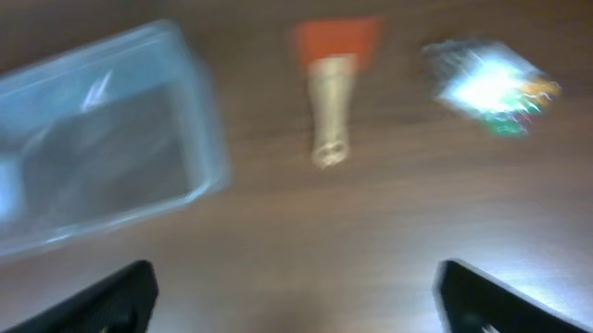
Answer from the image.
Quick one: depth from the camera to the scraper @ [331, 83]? 37 cm
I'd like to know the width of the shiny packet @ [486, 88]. 10 cm
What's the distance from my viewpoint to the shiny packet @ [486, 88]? 33 cm
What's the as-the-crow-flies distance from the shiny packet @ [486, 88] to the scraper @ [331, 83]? 17 cm
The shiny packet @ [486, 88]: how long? 14 cm
